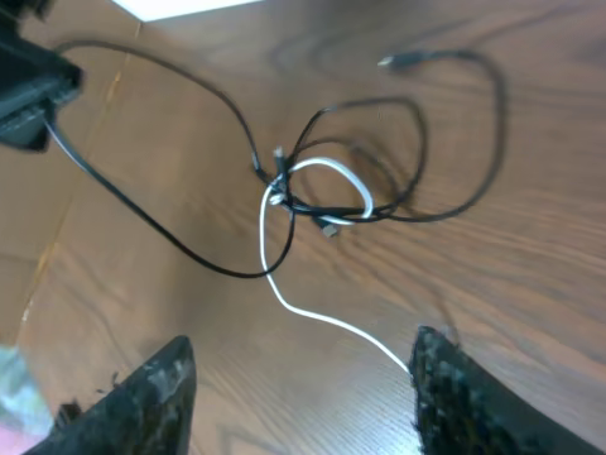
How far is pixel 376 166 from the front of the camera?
1.396 feet

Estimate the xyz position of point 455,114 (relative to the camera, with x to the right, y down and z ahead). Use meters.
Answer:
(0.142, -0.106, 0.385)

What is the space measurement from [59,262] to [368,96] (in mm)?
768

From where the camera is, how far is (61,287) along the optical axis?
844 mm

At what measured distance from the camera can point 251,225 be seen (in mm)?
521

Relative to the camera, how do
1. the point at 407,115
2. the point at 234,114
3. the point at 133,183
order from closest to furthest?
1. the point at 407,115
2. the point at 234,114
3. the point at 133,183

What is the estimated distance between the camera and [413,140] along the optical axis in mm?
406

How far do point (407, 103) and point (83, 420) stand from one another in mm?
418

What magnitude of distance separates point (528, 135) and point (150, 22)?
863 millimetres

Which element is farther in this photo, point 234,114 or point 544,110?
point 234,114

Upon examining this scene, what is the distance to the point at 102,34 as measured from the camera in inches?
35.09

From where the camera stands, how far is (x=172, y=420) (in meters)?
0.076

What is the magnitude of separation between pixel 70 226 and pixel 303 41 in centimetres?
66.9

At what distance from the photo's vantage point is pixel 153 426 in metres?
0.068

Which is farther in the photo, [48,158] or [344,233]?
[48,158]

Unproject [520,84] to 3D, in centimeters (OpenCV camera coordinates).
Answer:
(18.8, -12.4, 35.5)

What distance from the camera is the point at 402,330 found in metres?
0.365

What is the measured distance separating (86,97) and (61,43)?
4.59 inches

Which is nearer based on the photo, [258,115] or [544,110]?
[544,110]

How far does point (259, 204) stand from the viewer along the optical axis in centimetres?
52.3

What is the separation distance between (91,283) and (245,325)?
16.87 inches

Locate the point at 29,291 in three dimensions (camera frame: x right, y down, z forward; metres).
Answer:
(-0.636, 0.148, 0.931)

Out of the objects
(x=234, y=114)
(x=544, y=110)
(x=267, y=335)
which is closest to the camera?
(x=544, y=110)
